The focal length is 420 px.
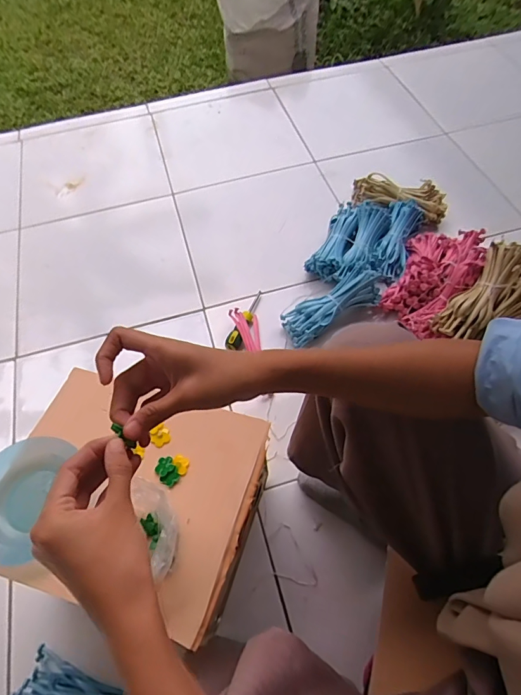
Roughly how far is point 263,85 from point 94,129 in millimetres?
520

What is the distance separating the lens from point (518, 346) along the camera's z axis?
1.035 ft

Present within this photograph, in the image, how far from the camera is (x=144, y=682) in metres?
0.222

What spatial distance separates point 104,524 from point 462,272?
2.244ft

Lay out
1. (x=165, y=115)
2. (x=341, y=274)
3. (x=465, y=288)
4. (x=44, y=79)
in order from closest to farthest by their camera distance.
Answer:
(x=465, y=288) → (x=341, y=274) → (x=165, y=115) → (x=44, y=79)

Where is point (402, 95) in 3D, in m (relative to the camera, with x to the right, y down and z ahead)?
(0.469, -0.830, 1.383)

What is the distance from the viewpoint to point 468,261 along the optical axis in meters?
0.740

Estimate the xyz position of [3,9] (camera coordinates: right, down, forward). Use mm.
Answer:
(-1267, -1667, 2070)

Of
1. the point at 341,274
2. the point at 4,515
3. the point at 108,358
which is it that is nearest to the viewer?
the point at 108,358

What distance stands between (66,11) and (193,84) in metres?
0.854

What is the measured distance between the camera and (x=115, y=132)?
3.910 ft

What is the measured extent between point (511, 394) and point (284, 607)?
1.596 feet

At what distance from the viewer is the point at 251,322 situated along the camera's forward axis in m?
0.853

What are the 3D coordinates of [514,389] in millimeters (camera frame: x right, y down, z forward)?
(186, 31, 307)

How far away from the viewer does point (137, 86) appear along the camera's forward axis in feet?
5.864

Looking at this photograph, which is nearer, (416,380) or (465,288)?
(416,380)

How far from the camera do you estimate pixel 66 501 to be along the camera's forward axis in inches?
10.59

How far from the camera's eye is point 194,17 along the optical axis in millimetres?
2018

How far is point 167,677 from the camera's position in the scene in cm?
22.6

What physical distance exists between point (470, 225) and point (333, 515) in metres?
1.073

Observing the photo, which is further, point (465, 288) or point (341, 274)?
point (341, 274)

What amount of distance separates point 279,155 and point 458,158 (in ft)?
1.637

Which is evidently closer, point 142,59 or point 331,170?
point 331,170
